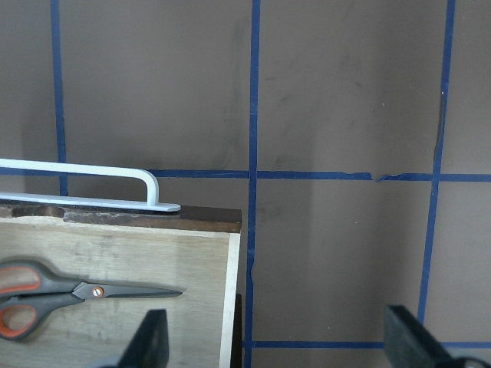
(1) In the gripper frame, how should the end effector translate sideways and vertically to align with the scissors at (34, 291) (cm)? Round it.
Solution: left: 22cm, then down: 6cm
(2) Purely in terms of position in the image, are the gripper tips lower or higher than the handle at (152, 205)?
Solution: lower
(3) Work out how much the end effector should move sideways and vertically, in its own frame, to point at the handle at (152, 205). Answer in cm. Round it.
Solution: left: 9cm, then up: 3cm
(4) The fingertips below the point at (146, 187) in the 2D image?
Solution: yes
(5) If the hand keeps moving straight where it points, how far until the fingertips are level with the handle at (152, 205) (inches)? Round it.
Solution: 6in
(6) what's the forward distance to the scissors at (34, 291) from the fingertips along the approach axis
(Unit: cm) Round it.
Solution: 18cm
